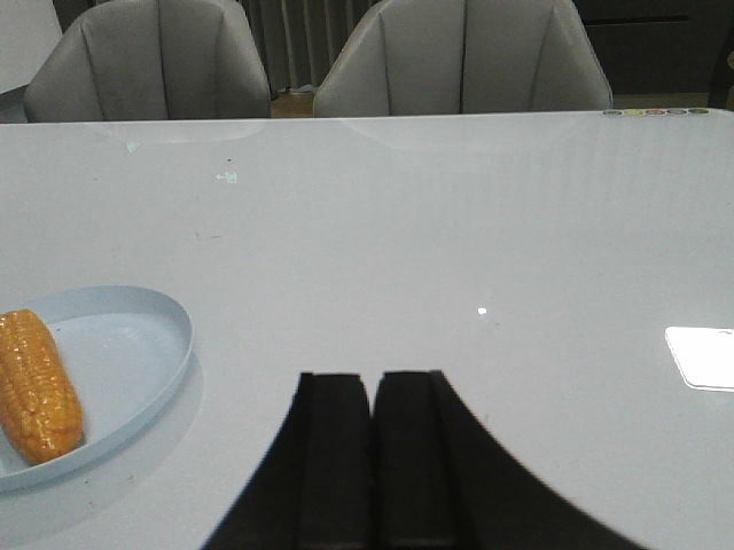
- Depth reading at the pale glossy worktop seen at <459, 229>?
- 20.9 inches.
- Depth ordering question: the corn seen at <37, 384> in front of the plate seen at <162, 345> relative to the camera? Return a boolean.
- True
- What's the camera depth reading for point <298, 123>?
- 33.8 inches.
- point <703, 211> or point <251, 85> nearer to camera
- Point <703, 211>.
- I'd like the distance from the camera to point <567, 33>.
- 35.8 inches.
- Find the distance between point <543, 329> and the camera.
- 15.6 inches.
